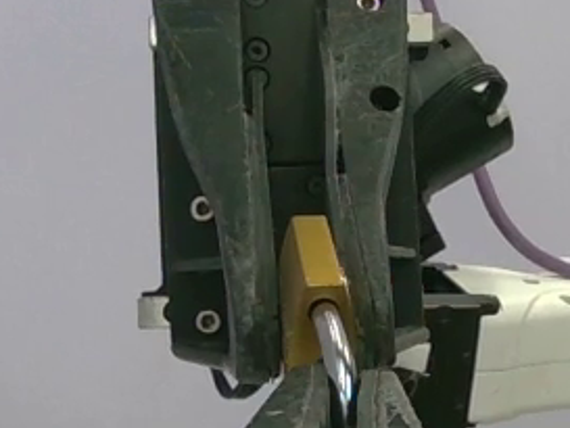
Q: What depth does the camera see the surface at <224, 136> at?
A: 8.5in or so.
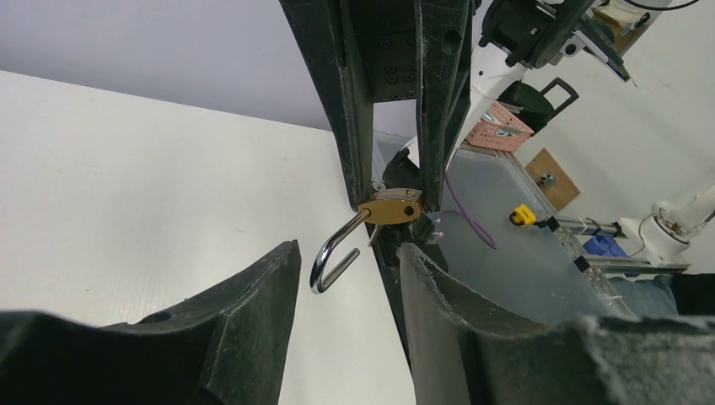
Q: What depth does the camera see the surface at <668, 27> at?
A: 83.3in or so.
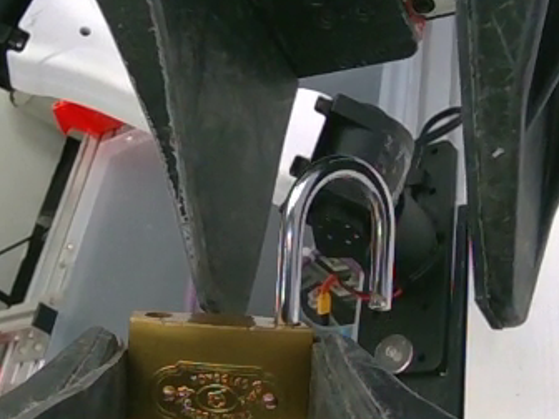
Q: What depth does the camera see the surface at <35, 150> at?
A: 103.2in or so.
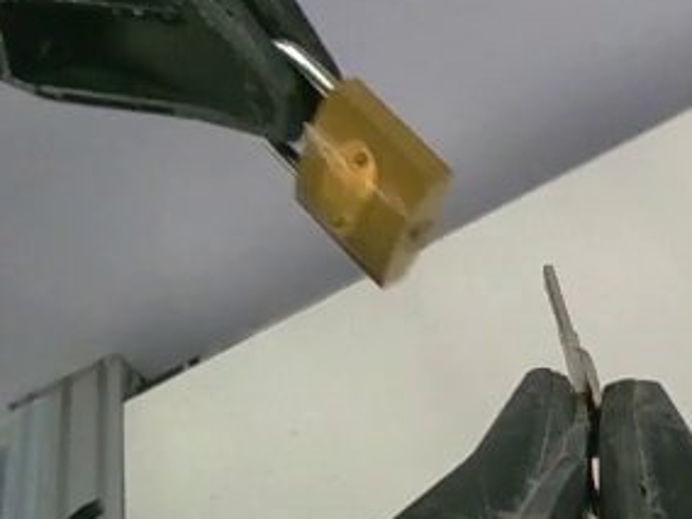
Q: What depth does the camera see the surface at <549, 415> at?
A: 4.8in or so.
